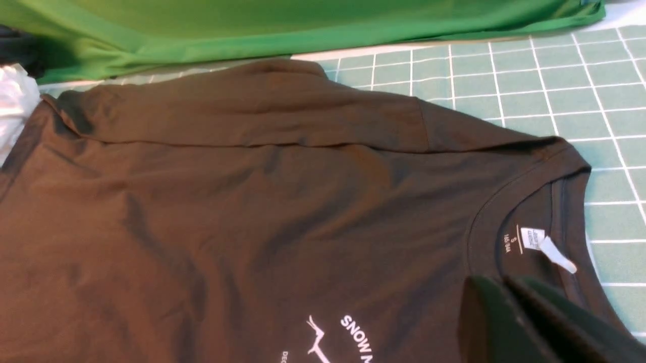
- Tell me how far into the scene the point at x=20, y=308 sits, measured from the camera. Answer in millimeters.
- 454 millimeters
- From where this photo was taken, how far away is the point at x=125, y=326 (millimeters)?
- 414 millimeters
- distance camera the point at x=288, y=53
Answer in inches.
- 26.0 inches
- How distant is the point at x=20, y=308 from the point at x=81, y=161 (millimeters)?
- 198 millimeters
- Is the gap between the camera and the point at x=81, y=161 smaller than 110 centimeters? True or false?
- true
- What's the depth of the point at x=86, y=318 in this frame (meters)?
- 0.429 meters
